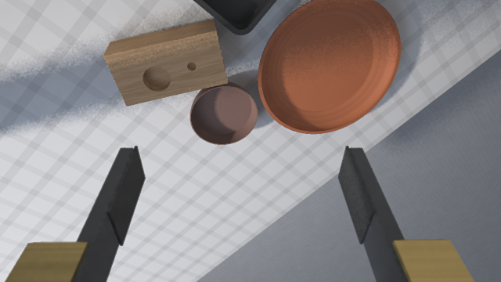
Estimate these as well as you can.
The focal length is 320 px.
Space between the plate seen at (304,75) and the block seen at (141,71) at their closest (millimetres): 37
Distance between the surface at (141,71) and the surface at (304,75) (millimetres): 193
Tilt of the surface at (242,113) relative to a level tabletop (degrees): 0
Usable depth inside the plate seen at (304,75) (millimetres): 16
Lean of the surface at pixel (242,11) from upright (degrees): 90
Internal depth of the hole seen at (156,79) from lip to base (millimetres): 10
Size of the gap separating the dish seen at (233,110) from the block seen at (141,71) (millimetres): 10
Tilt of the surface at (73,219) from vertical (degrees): 90
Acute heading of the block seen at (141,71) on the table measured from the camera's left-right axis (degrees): 9
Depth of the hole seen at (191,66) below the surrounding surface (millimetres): 5
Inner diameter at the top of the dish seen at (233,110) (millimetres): 80
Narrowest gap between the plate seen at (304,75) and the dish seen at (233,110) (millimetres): 8
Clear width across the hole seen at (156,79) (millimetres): 27
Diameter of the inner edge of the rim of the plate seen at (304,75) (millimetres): 168
